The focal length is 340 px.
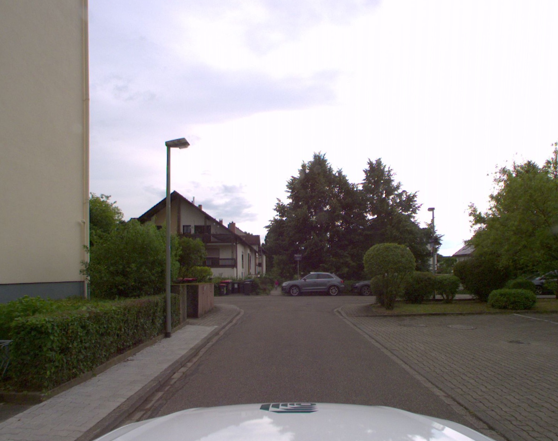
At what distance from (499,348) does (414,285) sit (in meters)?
8.29

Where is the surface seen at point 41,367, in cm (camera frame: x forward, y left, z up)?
(383, 276, -169)

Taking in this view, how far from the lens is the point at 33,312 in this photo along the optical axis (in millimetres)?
4758

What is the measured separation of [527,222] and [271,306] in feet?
39.9

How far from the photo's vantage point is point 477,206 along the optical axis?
1700 centimetres

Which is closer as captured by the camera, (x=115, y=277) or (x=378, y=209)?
(x=115, y=277)

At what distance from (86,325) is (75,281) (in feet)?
17.9

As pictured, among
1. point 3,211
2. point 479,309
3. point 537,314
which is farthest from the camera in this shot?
point 479,309

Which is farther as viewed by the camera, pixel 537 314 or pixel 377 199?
pixel 377 199

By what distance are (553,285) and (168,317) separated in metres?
17.8

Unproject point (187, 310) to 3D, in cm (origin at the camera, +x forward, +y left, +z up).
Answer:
(1086, 296, -290)

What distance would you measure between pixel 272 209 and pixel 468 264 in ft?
53.7

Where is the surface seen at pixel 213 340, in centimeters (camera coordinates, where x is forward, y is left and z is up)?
(807, 160, -289)

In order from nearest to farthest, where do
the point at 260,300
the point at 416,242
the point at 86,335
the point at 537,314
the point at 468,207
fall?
the point at 86,335 → the point at 537,314 → the point at 468,207 → the point at 260,300 → the point at 416,242

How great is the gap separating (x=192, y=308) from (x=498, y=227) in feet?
41.1

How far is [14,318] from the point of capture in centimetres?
467

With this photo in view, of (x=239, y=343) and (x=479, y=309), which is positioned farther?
(x=479, y=309)

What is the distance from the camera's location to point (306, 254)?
83.2 ft

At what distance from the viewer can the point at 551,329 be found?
871cm

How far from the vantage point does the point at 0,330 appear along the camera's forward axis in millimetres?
5384

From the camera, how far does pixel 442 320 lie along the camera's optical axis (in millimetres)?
10651

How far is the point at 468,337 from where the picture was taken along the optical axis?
8.03m

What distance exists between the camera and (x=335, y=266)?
86.3 feet
